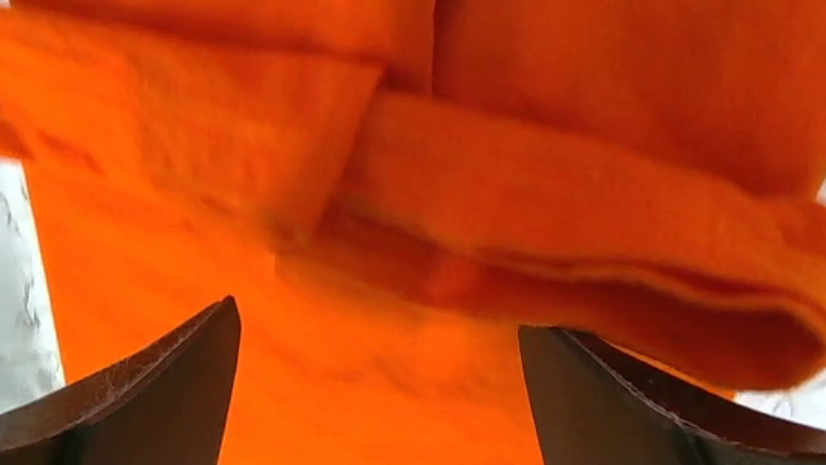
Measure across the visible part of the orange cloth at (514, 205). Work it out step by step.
True size ≈ 19.9 cm
Endpoints: (34, 205), (822, 205)
Size in the image = 822 − 34 = 788 px
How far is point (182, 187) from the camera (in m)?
0.140
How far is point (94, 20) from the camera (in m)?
0.145
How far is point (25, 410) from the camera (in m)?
0.086
